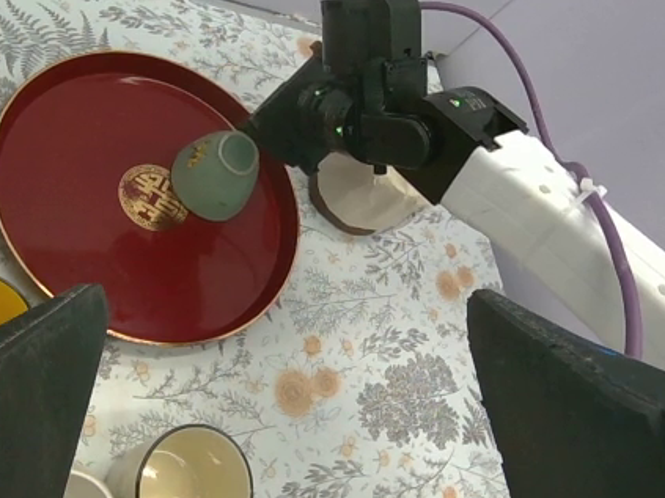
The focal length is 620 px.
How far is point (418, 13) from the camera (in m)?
0.432
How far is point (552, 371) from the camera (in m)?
0.102
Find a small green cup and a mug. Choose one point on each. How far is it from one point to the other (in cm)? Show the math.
Small green cup: at (214, 175), depth ≈ 58.8 cm
Mug: at (183, 486), depth ≈ 47.4 cm
Gap in the image plane ≈ 25.0 cm
Depth gap = 58.8 - 47.4 = 11.4 cm
Straight-line distance = √(gap in the image plane² + depth gap²) = √(25.0² + 11.4²) = 27.5 cm
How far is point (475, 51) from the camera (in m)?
0.953
